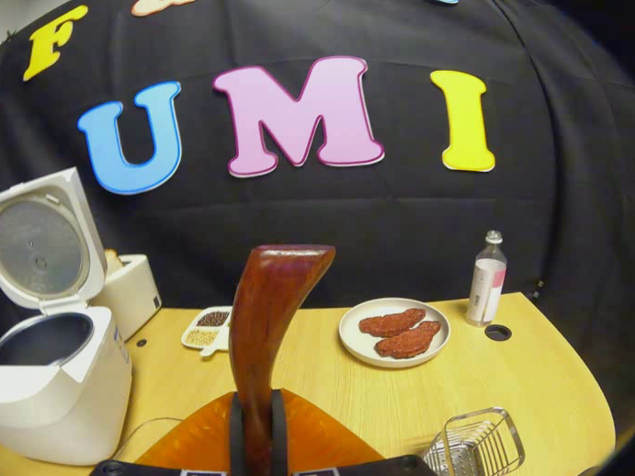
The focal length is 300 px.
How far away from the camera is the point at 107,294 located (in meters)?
0.460

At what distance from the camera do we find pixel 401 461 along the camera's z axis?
60 millimetres

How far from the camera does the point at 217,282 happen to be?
2.386 feet

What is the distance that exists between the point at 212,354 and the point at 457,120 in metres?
0.796

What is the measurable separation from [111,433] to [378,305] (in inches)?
20.76

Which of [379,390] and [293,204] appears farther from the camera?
[293,204]

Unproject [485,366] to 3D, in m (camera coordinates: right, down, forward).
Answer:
(0.286, 0.217, 0.370)

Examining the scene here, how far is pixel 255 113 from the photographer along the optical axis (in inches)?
23.76

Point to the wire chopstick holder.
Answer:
(474, 448)

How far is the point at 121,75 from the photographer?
531mm

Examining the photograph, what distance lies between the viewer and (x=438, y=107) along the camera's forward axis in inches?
23.54

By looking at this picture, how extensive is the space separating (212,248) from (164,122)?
386mm

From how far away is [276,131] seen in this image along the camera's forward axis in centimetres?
61.9

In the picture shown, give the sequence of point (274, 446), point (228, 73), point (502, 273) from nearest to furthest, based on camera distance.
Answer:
point (274, 446), point (502, 273), point (228, 73)

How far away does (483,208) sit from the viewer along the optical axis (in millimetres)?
668

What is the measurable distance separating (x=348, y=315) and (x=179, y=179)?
522mm

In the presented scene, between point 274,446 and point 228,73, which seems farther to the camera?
point 228,73

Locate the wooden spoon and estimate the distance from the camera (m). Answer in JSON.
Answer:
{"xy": [266, 318], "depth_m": 0.092}

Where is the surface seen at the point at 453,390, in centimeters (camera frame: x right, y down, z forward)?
(21.5, 23.9, 34.0)
